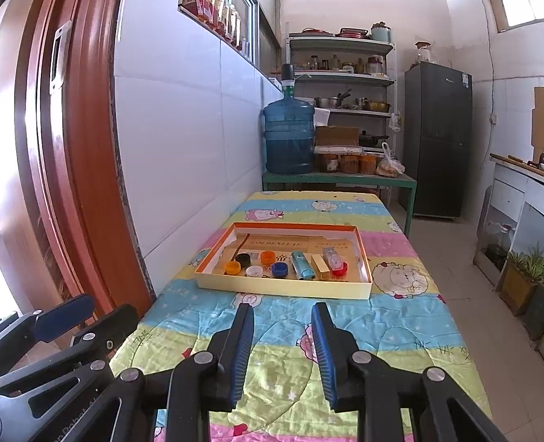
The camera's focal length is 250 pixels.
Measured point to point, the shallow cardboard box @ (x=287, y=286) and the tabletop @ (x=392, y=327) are 17.7cm apart.
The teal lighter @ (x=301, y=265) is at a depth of 43.4cm.
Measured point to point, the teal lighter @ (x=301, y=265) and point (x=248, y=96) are 82.4cm apart.
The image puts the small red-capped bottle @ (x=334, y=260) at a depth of 43.5cm.
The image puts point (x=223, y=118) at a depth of 72.2cm.
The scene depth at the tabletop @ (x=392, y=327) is 30.8cm.
